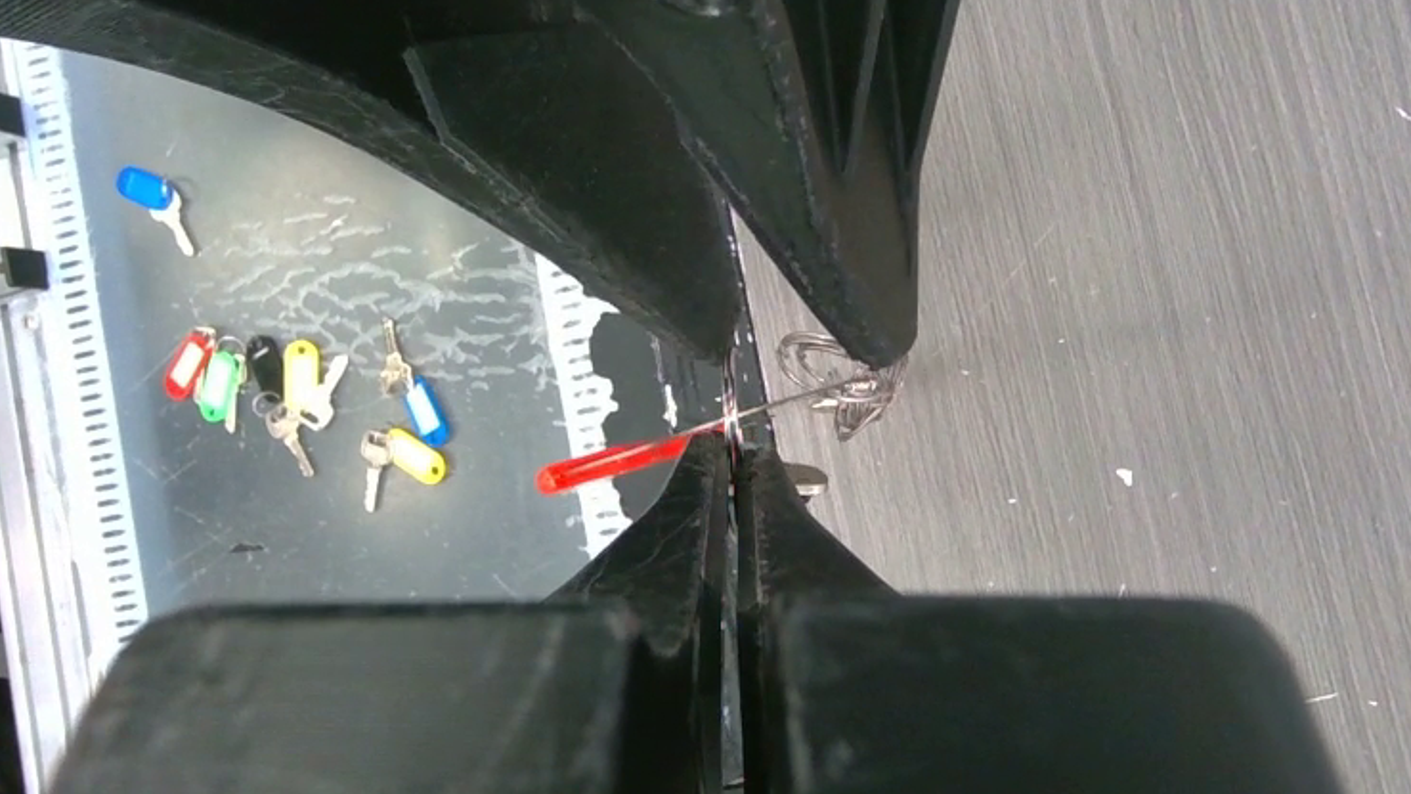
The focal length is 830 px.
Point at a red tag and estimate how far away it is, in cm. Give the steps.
Position in the image: (197, 349)
Opposite edges: (172, 396), (205, 329)
Size in the image = √((205 - 172)² + (396 - 329)²) = 75 px
Real size ≈ 5.4 cm
Distance from the camera = focal length · real size / size in the image = 830 · 5.4 / 75 = 59.8 cm
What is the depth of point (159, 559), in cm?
57.4
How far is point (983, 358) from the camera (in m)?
0.475
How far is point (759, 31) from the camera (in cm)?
7.5
